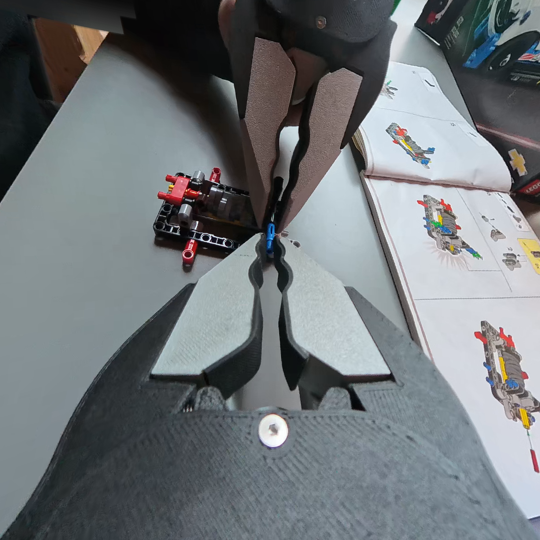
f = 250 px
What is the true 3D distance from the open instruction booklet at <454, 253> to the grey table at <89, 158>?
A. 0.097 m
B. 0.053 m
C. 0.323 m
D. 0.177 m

C

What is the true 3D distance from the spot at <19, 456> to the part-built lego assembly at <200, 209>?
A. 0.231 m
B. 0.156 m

B

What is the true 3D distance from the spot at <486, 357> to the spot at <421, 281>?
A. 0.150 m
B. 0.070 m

B

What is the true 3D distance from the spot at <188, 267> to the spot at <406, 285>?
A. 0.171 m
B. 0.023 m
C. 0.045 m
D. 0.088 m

A

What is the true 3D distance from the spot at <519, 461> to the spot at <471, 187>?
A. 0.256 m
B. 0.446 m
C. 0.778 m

A

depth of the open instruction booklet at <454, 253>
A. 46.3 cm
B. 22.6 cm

B

